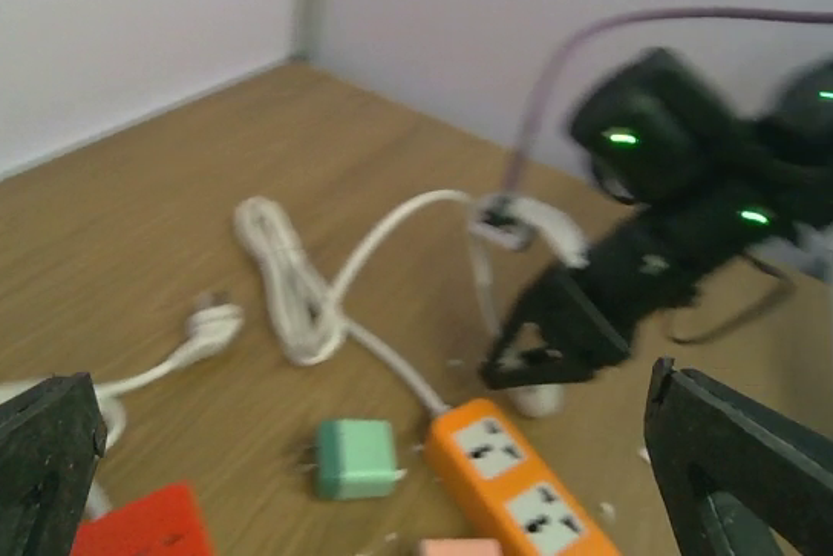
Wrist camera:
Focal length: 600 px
(1) Side offset from my fingertips to the white round-bodied plug? Tell me briefly.
Solution: 0.119 m right.
(2) How much further along its pointing direction must the tool tip go to reach the level of the white round-bodied plug? Tell me briefly.
Solution: Roughly 0.245 m.
